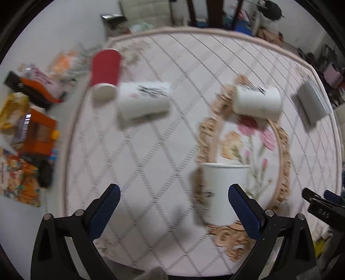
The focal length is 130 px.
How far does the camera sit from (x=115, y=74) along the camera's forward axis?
0.244 meters

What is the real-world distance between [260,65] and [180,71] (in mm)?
249

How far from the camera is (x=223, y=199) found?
173 mm

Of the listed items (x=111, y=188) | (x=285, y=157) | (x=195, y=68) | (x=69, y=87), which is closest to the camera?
(x=111, y=188)

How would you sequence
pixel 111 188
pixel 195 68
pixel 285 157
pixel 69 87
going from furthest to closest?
pixel 69 87
pixel 195 68
pixel 285 157
pixel 111 188

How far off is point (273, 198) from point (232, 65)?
1.116 ft

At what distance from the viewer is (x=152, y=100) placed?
219 mm

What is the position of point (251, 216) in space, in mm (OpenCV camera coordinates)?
(53, 47, 69)

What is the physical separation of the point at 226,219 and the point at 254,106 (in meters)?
0.205

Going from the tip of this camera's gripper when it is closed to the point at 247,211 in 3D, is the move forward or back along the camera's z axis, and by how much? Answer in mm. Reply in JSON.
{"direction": "back", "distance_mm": 56}

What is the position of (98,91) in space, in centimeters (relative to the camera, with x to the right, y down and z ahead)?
(-17.0, -12.4, 24.6)

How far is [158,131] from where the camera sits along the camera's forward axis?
261 mm

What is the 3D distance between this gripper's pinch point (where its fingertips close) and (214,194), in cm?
8.4

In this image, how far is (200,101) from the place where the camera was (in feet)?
0.872

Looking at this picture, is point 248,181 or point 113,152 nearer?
point 248,181

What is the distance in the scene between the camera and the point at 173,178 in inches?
9.37

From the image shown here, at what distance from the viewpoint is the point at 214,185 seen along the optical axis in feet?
0.577

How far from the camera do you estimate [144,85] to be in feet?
0.699

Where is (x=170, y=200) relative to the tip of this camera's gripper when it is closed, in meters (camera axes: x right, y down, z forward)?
(-0.005, 0.066, 0.099)

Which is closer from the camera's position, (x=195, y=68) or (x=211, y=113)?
(x=211, y=113)

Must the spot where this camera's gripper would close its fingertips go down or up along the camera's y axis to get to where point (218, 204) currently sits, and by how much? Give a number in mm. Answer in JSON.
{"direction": "down", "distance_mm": 52}

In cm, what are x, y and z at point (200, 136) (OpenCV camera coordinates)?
(5.2, -1.9, 25.0)

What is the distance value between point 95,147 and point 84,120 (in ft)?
0.308

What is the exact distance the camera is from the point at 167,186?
0.236m

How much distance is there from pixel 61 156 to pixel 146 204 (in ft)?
0.959

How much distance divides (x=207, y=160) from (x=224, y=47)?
1.137 feet

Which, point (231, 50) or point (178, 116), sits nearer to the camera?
point (178, 116)
